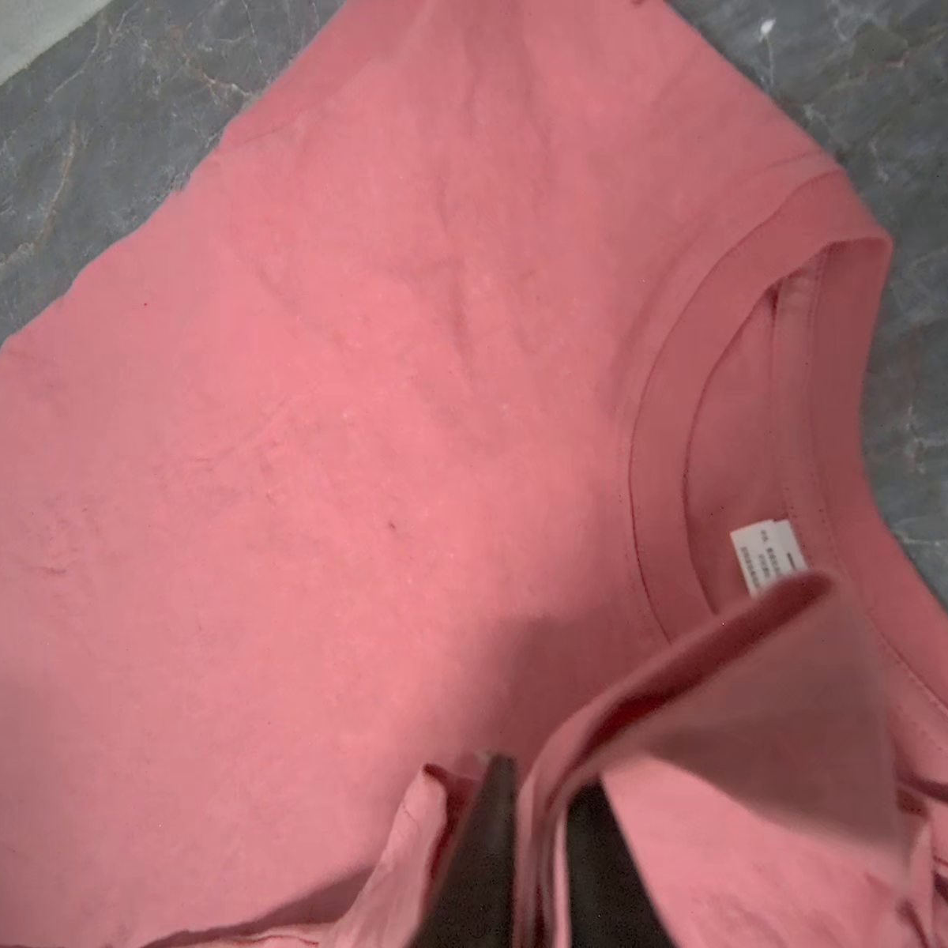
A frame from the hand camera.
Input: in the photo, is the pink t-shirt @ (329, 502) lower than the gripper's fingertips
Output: no
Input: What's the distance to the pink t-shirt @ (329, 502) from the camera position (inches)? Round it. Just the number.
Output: 10
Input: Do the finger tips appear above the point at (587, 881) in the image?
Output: yes
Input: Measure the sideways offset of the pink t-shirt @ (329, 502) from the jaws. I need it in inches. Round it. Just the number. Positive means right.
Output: -4
